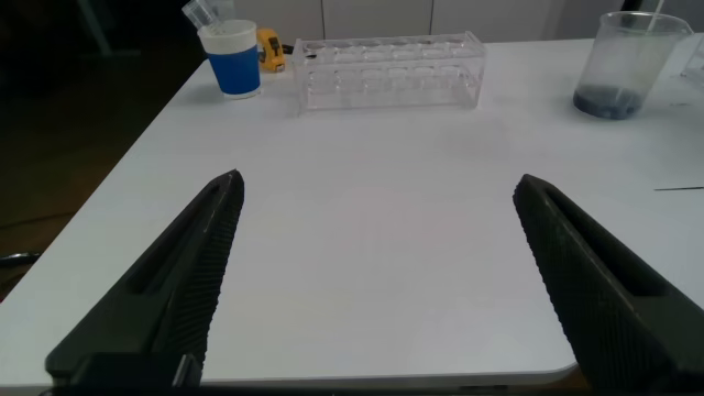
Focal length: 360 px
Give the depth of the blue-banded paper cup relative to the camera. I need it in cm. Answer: 46.6 centimeters
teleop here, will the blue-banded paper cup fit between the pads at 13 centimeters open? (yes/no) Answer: yes
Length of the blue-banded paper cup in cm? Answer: 10.7 centimeters
